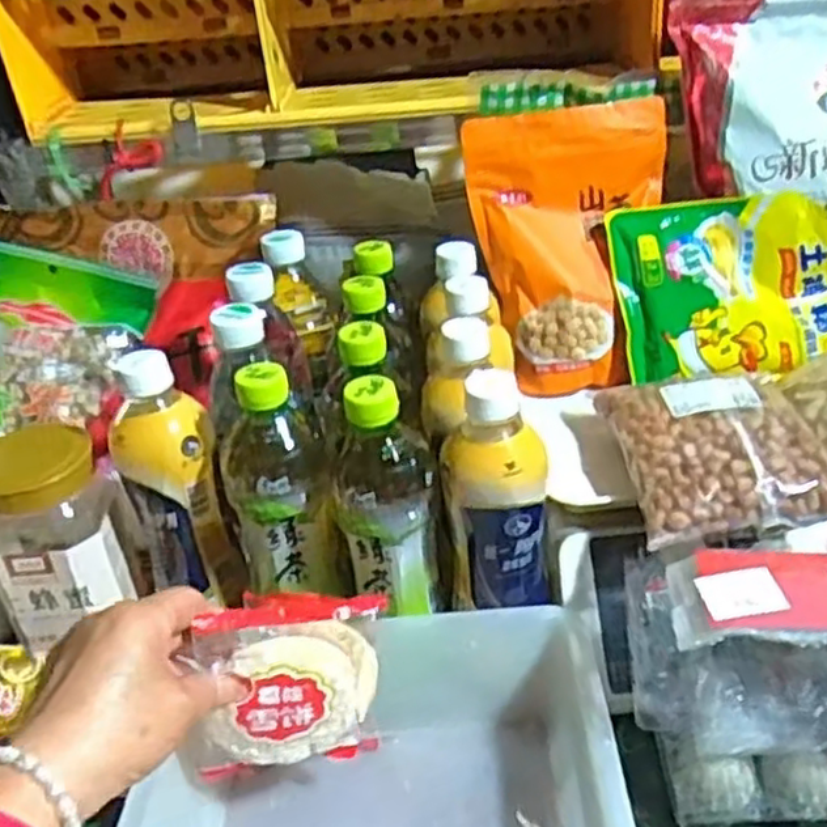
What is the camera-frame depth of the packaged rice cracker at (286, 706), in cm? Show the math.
Edge pixels: (184, 653), (377, 653)
Actual size across the line of sight ~ 10.1 cm
Size in pixels = 377 - 184 = 193 px
Focal length ~ 880 px
Distance from the camera = focal length * actual size / size in pixels = 880 * 10.1 / 193 = 46.1 cm
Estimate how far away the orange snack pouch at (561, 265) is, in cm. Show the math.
Edge pixels: (563, 109), (563, 395)
Actual size across the line of sight ~ 22.2 cm
Size in pixels = 395 - 109 = 286 px
Distance from the camera = focal length * actual size / size in pixels = 880 * 22.2 / 286 = 68.3 cm
